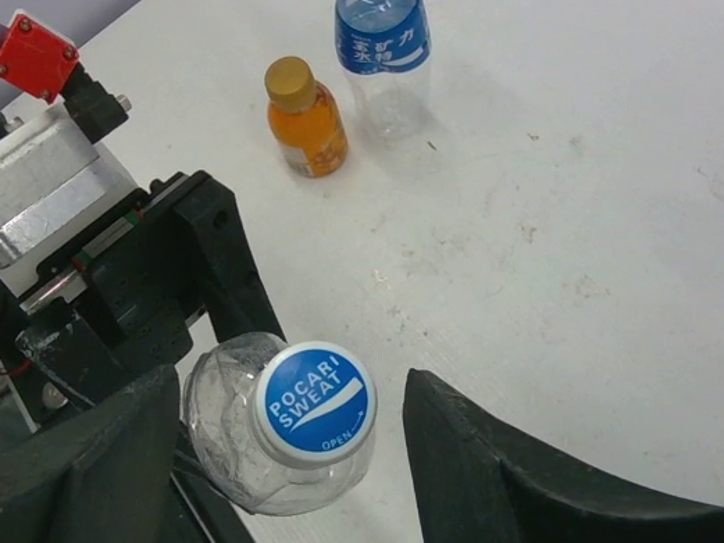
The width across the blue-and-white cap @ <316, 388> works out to 2.9cm.
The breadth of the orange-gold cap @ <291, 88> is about 4.0cm.
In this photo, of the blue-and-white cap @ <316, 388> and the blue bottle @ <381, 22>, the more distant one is the blue bottle.
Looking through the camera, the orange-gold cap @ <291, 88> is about 49.0cm away.
